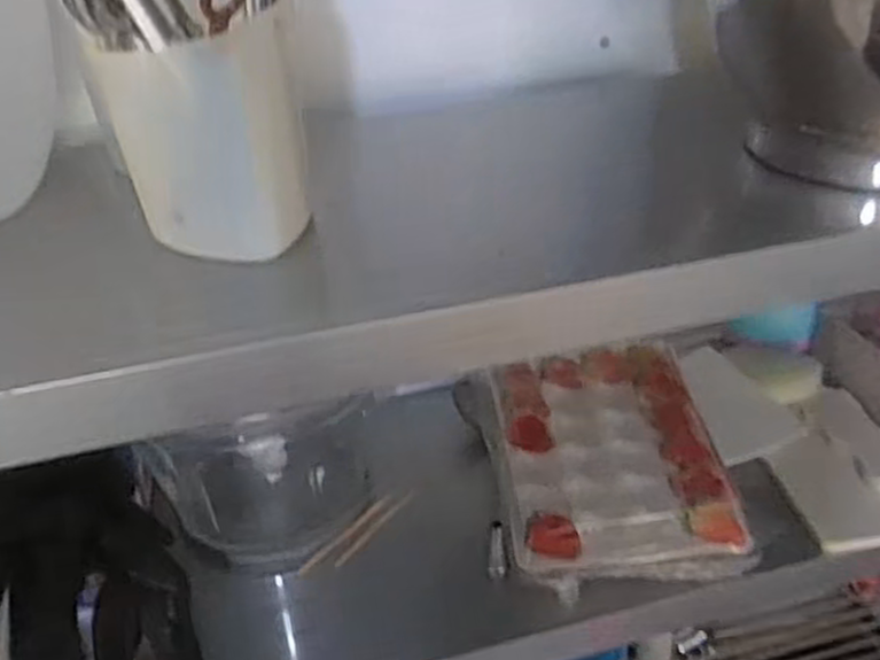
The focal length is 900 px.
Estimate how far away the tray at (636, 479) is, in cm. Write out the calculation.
Edge pixels: (487, 376), (755, 561)
True size ~ 23.1 cm
Apparent size = sqrt((755 - 487)**2 + (561 - 376)**2) = 326 px
Depth = focal length * true size / apparent size = 900 * 23.1 / 326 = 63.8 cm
